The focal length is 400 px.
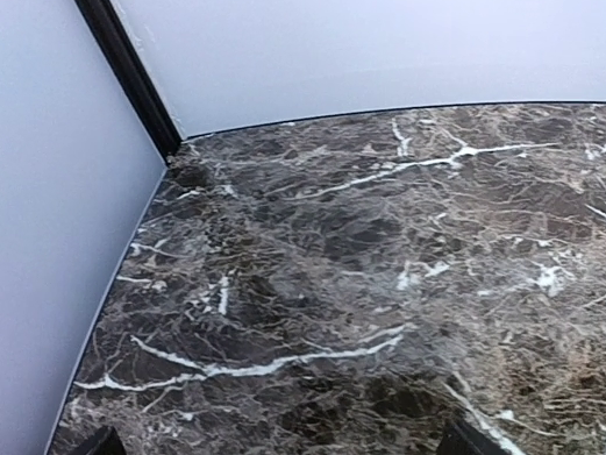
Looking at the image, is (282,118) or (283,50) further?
(282,118)

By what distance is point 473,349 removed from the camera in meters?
0.25

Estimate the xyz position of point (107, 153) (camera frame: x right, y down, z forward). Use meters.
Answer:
(-0.241, -0.094, 0.449)

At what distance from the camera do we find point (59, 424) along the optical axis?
0.27m

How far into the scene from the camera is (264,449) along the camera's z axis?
0.774ft

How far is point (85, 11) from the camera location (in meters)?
0.39

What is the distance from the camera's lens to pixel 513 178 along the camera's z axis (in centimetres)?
34.2

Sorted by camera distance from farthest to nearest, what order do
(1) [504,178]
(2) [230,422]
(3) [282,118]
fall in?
(3) [282,118] > (1) [504,178] > (2) [230,422]

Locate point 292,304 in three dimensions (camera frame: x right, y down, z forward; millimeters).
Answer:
(-8, 60, 311)

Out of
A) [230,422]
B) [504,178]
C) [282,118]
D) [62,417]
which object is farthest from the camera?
[282,118]

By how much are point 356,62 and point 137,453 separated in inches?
17.95

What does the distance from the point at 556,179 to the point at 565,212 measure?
4.2cm

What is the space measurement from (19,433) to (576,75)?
2.334 feet

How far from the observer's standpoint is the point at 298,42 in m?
0.44

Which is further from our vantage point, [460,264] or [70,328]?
[70,328]

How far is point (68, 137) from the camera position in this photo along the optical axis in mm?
382

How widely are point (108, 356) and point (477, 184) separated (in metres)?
0.37

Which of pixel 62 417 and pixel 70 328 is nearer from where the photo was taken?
pixel 62 417

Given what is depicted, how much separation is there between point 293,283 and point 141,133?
343 millimetres

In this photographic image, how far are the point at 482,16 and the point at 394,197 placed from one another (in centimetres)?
24.0

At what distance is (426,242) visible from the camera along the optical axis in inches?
12.57

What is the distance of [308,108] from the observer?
502mm

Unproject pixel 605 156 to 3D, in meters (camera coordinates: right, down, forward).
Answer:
(0.316, -0.075, 0.330)
